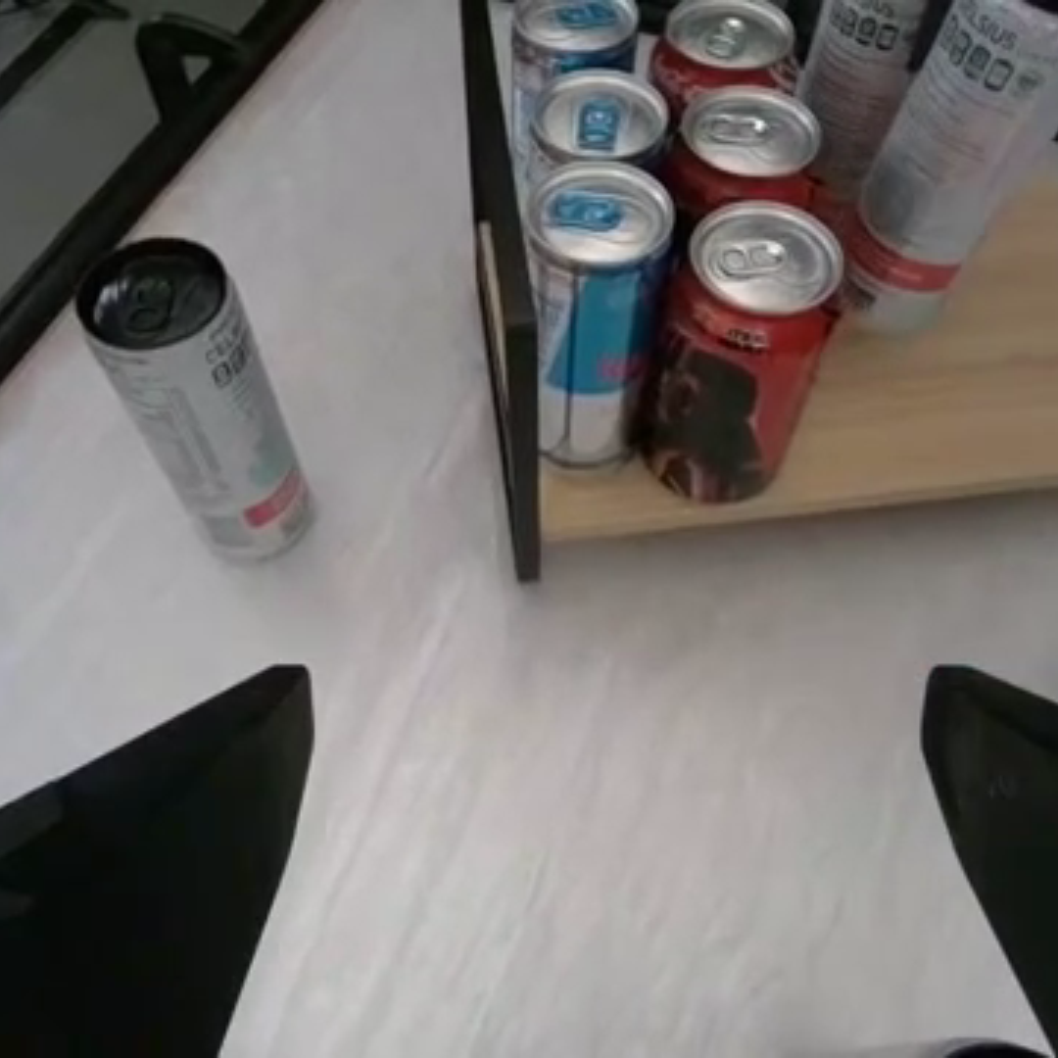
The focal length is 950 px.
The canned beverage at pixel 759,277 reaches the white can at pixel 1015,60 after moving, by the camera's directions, 8.5 cm to the right, 7.2 cm up and 0.9 cm back.
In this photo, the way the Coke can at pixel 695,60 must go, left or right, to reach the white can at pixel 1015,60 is right.
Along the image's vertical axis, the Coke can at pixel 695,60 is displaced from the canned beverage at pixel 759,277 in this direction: up.
